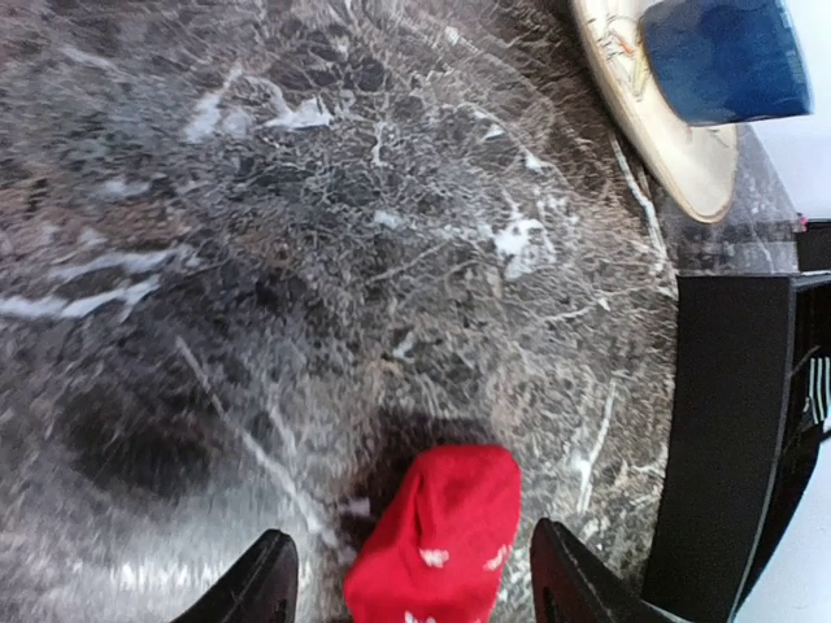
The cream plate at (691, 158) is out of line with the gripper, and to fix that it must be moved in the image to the left.
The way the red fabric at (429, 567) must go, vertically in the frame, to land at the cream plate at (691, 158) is up.
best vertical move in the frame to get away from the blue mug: down
